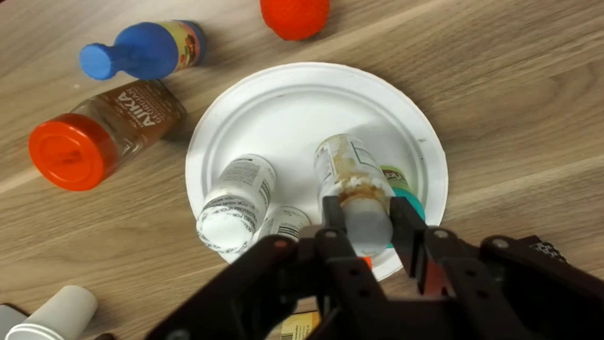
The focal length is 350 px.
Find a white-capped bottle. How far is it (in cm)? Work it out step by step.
Pixel: (238, 199)
Edges: (211, 188), (263, 219)
Apparent span = √((263 - 211)² + (219 - 188)²) = 61 px
True span ≈ 4.3 cm
Depth = focal length × true span / apparent span = 350 × 4.3 / 61 = 24.7 cm
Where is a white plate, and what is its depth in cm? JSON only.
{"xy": [300, 102], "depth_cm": 27.2}
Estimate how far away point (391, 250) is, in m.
0.31
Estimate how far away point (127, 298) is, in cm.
39.7
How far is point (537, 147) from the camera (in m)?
0.28
